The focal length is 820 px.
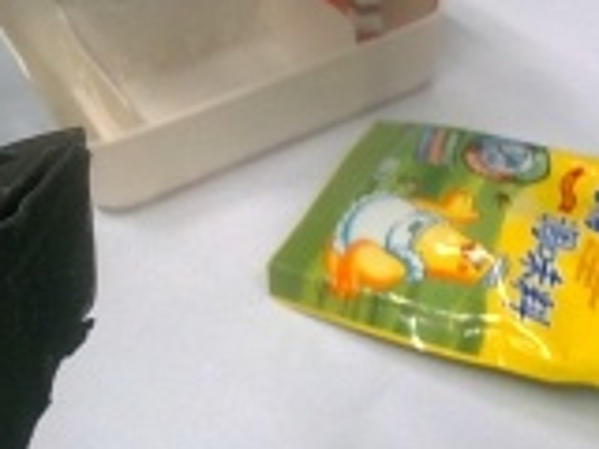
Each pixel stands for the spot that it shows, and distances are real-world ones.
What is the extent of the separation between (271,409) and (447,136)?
165 mm

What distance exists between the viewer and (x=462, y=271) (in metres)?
0.338

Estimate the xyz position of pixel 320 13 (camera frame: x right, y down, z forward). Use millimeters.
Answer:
(12, -121, 456)

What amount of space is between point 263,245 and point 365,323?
0.076 metres

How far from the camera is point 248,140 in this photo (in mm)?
427

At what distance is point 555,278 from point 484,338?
4.1 cm

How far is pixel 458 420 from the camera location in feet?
1.021

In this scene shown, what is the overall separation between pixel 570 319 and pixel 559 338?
11 millimetres

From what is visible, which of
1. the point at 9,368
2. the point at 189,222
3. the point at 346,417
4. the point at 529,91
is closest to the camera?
the point at 9,368

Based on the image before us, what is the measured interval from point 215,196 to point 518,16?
0.821ft

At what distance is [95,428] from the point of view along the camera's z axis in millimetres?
331

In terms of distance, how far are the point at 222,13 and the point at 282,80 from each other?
0.135 meters

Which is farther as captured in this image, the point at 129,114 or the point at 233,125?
the point at 129,114

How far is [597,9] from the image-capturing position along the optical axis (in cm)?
52.7

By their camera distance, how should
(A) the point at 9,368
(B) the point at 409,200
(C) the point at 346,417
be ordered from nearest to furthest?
(A) the point at 9,368 → (C) the point at 346,417 → (B) the point at 409,200

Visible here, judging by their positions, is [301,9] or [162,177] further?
[301,9]

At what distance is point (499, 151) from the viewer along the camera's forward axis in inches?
15.48

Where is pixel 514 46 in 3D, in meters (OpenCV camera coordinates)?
(0.137, -0.113, 0.504)

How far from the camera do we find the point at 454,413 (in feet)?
1.030

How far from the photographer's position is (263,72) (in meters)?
0.505

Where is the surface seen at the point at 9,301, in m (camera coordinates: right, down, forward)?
(-0.027, 0.007, 0.077)

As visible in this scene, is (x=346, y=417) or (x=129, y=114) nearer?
(x=346, y=417)

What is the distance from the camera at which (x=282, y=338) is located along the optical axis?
35.1 centimetres
